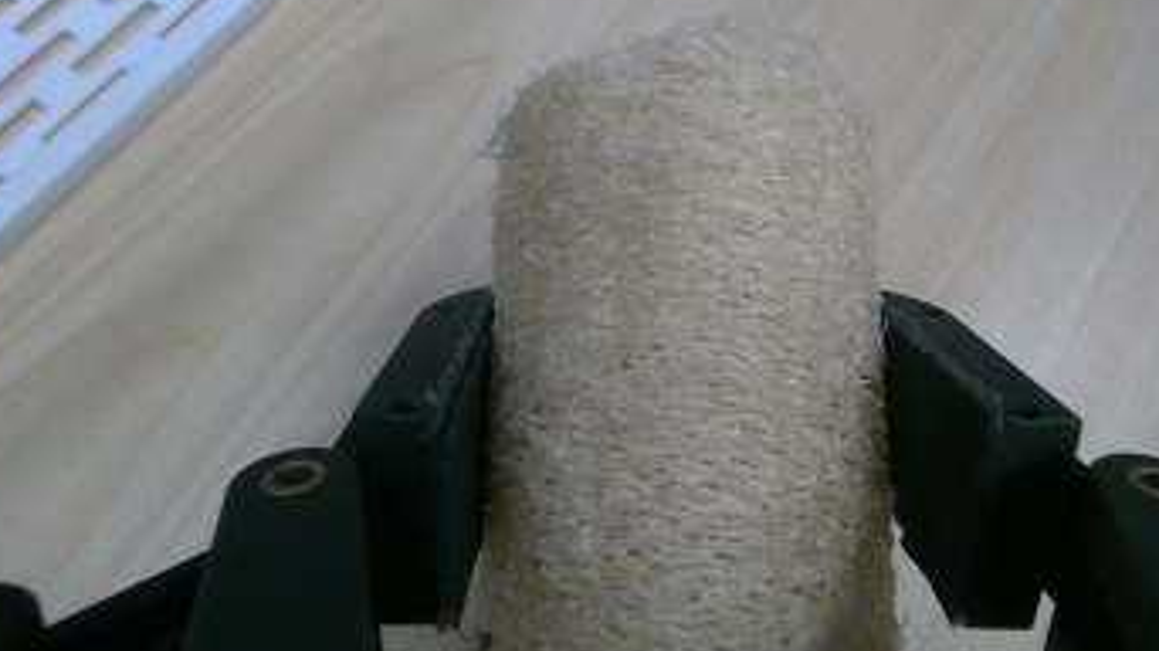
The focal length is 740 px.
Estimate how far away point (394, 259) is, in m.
0.143
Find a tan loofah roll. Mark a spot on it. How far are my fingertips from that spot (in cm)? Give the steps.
Where the fingertips would meet: at (676, 347), depth ≈ 11.4 cm
Tan loofah roll: at (689, 571), depth ≈ 6.5 cm
Ahead = object depth − fingertip depth = 6.5 − 11.4 = -4.9 cm
Right of the fingertips ≈ -0.3 cm
Down from the fingertips ≈ 1.7 cm
Straight-line distance = √(ahead² + right² + down²) = √((-4.9)² + (-0.3)² + 1.7²) = 5.2 cm
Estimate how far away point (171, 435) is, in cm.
12.9
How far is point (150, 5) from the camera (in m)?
0.161
